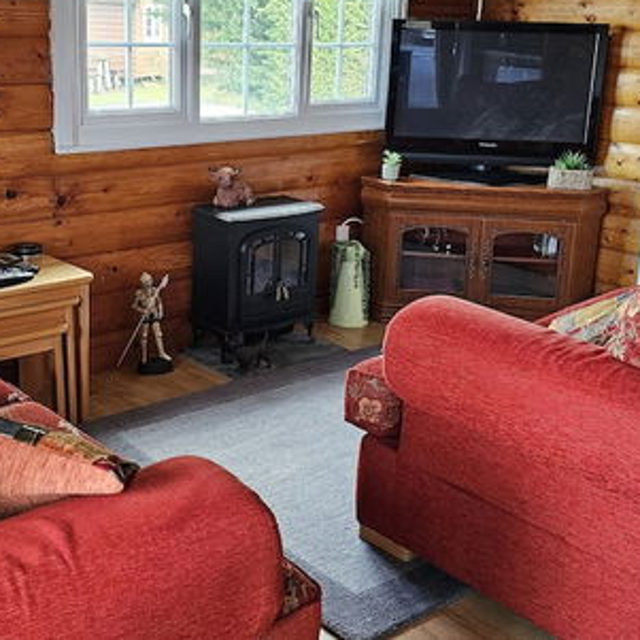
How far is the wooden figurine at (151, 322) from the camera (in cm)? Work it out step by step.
Edges: (147, 272), (152, 373)
Real size ≈ 39.5 cm
Size in pixels = √((152 - 147)² + (373 - 272)²) = 101 px
Focal length ≈ 970 px
Distance = focal length · real size / size in pixels = 970 · 39.5 / 101 = 379.4 cm
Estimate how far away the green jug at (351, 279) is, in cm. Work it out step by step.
Edges: (353, 239), (348, 328)
Real size ≈ 40.9 cm
Size in pixels = √((353 - 348)² + (328 - 239)²) = 89 px
Distance = focal length · real size / size in pixels = 970 · 40.9 / 89 = 445.8 cm
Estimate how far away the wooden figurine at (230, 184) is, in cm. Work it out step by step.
Edges: (211, 198), (255, 198)
Real size ≈ 17.6 cm
Size in pixels = 255 - 211 = 44 px
Distance = focal length · real size / size in pixels = 970 · 17.6 / 44 = 388.0 cm
